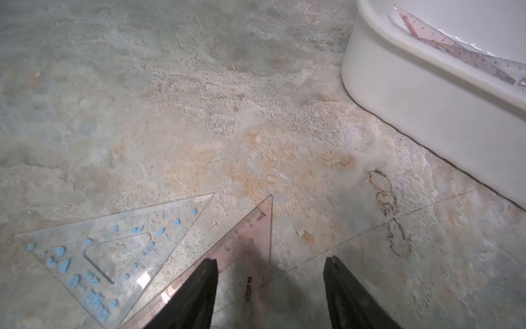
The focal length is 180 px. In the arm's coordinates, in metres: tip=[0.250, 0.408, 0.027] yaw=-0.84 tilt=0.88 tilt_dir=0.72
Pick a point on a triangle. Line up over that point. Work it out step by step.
Triangle: at (105, 255)
Where the gripper would land: (267, 265)
Gap right in the picture ≈ -0.104 m
Gap up in the picture ≈ 0.003 m
Picture right, in the arm's axes = (cos(yaw), sin(yaw)) = (cos(-0.84), sin(-0.84)) = (0.667, -0.745)
Picture up, in the arm's axes = (-sin(yaw), cos(yaw)) = (0.745, 0.667)
Move = gap right × picture right + gap up × picture up = -0.104 × (0.667, -0.745) + 0.003 × (0.745, 0.667) = (-0.067, 0.079) m
New position = tip + move = (0.250, 0.408) + (-0.067, 0.079) = (0.183, 0.487) m
Distance to move = √((-0.067)² + 0.079²) = 0.104 m
Already lined up (within 0.02 m)? 0.104 ≥ 0.02, so no
